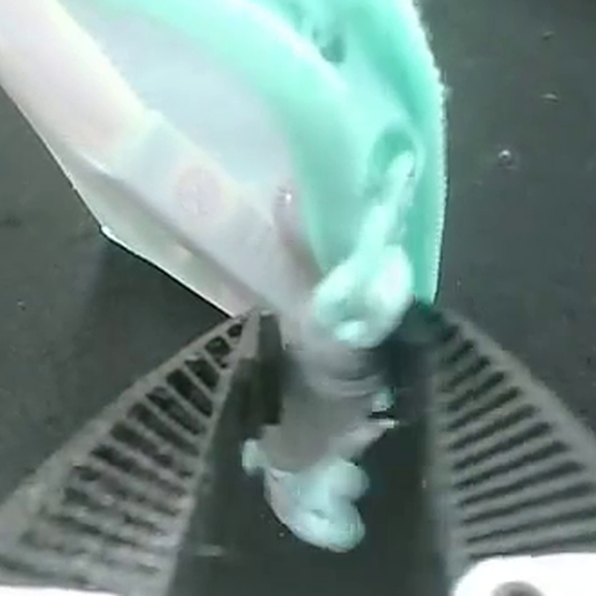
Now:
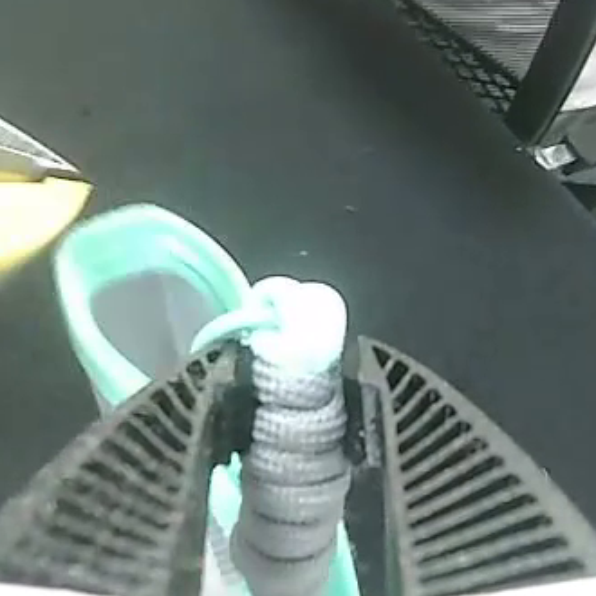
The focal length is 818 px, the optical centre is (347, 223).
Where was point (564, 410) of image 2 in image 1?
out of view
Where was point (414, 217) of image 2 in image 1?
out of view
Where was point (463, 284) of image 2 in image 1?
out of view
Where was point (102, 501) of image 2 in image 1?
on the gripper
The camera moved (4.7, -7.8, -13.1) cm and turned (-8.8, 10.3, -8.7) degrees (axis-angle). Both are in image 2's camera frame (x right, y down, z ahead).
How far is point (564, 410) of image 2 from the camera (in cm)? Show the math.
Match in image 1: out of view, so can't triangulate
Estimated depth ≈ 46.3 cm
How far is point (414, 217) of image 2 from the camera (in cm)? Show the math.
Match in image 1: out of view, so can't triangulate
Estimated depth ≈ 50.1 cm
